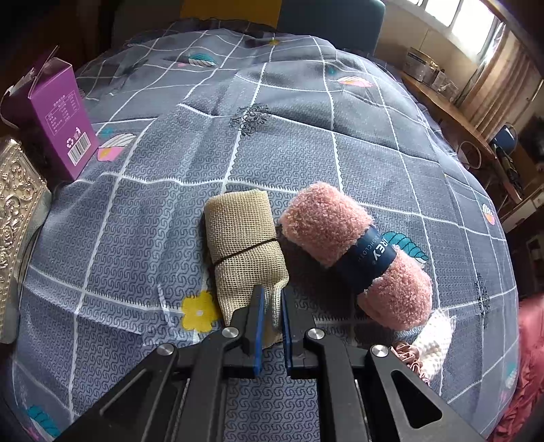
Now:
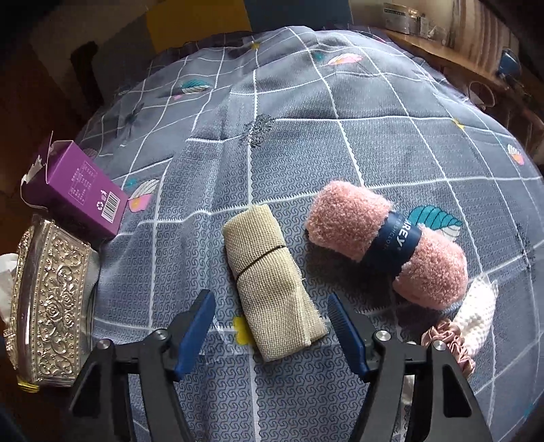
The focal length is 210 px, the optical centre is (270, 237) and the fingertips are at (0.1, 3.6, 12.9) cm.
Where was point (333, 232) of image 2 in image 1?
[310, 230]
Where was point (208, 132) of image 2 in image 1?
[201, 103]
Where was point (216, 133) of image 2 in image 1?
[209, 107]
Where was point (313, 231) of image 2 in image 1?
[289, 225]
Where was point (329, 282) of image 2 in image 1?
[293, 282]
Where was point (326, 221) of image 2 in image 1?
[306, 217]
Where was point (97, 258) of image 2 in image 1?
[48, 199]
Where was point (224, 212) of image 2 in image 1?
[198, 187]
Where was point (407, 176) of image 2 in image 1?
[385, 202]
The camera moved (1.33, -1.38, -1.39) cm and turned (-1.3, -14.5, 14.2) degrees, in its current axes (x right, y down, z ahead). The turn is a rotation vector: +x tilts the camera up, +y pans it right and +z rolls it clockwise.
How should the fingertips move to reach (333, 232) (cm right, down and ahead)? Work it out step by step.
Same point in image 1: (310, 230)
Lens distortion: small
Without the rotation = (310, 230) rotated by (1.3, 14.5, -14.2) degrees = (365, 207)
Shift in x = 365 - 333 = 32 px
Pixels from centre = 365 - 270 = 95 px
Depth = (focal length · move right - pixels from centre · move ahead) / shift = (210 · 1.33 - 95 · (-1.39)) / 32 = (279.3 - (-132.05)) / 32 = 411.35 / 32 = 12.9 cm
Right of the camera = (x - centre x) · depth / focal length = (333 - 270) · 12.9 / 210 = 3.9 cm
Down from the camera = (y - centre y) · depth / focal length = (232 - 237) · 12.9 / 210 = -0.3 cm
From the fingertips = (right, down, depth) - fingertips = (3.9, -0.3, 12.9) - (0.1, 3.6, 12.9) = (3.8, -3.9, 0.0) cm
Between the fingers? no
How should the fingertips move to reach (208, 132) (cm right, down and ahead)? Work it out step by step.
Same point in image 1: (201, 103)
Lens distortion: too large to triangulate
Estimated depth ≈ 23.8 cm
Right of the camera ≈ -8.1 cm
Down from the camera ≈ -13.6 cm
From the fingertips = (right, down, depth) - fingertips = (-8.1, -13.6, 23.8) - (0.1, 3.6, 12.9) = (-8.2, -17.2, 10.9) cm
Between the fingers? no
